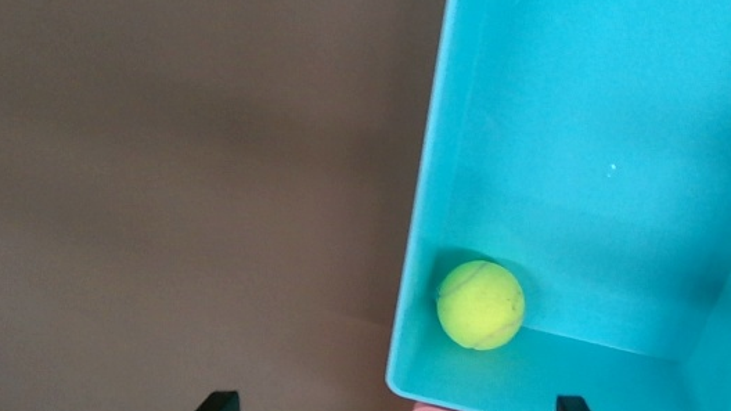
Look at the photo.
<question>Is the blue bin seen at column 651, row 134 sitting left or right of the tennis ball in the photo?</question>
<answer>right</answer>
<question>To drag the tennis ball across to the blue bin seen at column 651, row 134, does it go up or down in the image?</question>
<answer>up</answer>
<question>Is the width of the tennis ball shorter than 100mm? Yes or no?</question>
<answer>yes</answer>
